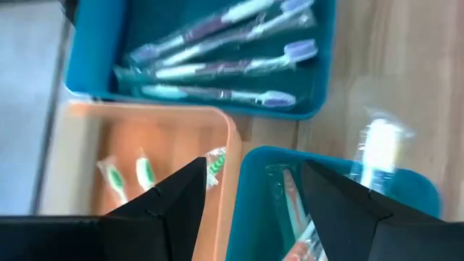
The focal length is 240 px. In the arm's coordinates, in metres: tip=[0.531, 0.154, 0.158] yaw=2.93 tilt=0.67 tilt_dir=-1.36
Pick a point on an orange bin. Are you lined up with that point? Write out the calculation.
Orange bin: at (176, 133)
Going straight down, the gripper lands at: (284, 182)
Gap right in the image ~ -0.115 m
Gap up in the image ~ 0.056 m
Image right, in the arm's axes = (cos(yaw), sin(yaw)) = (cos(2.93), sin(2.93)) = (-0.978, 0.210)
Image up, in the arm's axes = (-sin(yaw), cos(yaw)) = (-0.210, -0.978)
Move = gap right * image right + gap up * image up = -0.115 * (-0.978, 0.210) + 0.056 * (-0.210, -0.978) = (0.101, -0.079) m
New position = tip + move = (0.531, 0.154) + (0.101, -0.079) = (0.632, 0.075) m
Length of the move = sqrt(0.101**2 + (-0.079)**2) = 0.128 m
Lined up (within 0.02 m)? 0.128 >= 0.02, so no
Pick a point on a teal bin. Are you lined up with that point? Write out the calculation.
Teal bin: at (255, 239)
Going straight down, the gripper lands at: (284, 182)
Gap right in the image ~ -0.028 m
Gap up in the image ~ -0.049 m
Image right, in the arm's axes = (cos(yaw), sin(yaw)) = (cos(2.93), sin(2.93)) = (-0.978, 0.210)
Image up, in the arm's axes = (-sin(yaw), cos(yaw)) = (-0.210, -0.978)
Move = gap right * image right + gap up * image up = -0.028 * (-0.978, 0.210) + (-0.049) * (-0.210, -0.978) = (0.038, 0.042) m
New position = tip + move = (0.531, 0.154) + (0.038, 0.042) = (0.569, 0.196) m
Length of the move = sqrt(0.038**2 + 0.042**2) = 0.057 m
Lined up (within 0.02 m)? 0.057 >= 0.02, so no
